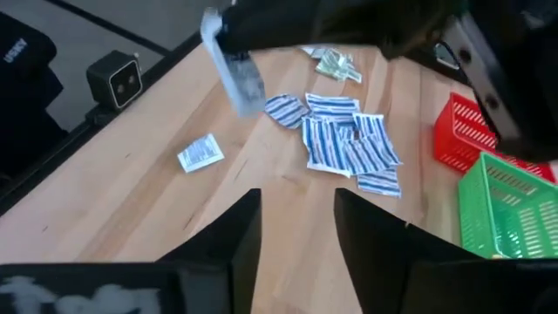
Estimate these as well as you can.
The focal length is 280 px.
<question>Question for the scene: gripper goes 300 millimeters ahead in its facing direction — is the white printed packet at [202, 153] still beyond it?
(a) Yes
(b) No</question>
<answer>(b) No</answer>
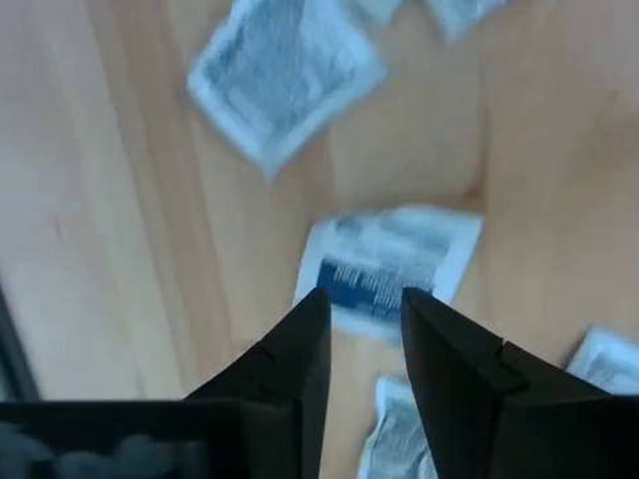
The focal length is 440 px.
<question>Question for the scene: gripper goes 60 millimeters ahead in its facing direction — is the white printed packet at [377, 253] still beyond it?
(a) No
(b) Yes</question>
<answer>(a) No</answer>
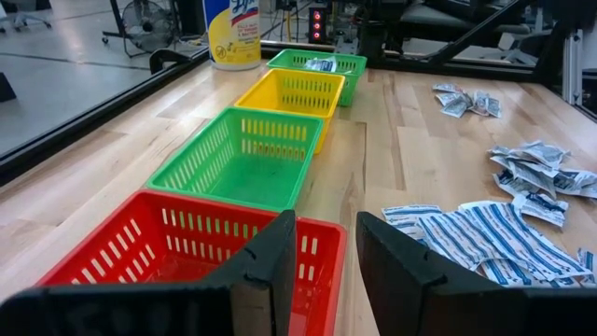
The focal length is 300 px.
<question>Question for the scene: gripper goes 170 millimeters ahead in its facing direction — is the green tray at [241, 164] still beyond it?
(a) No
(b) Yes</question>
<answer>(b) Yes</answer>
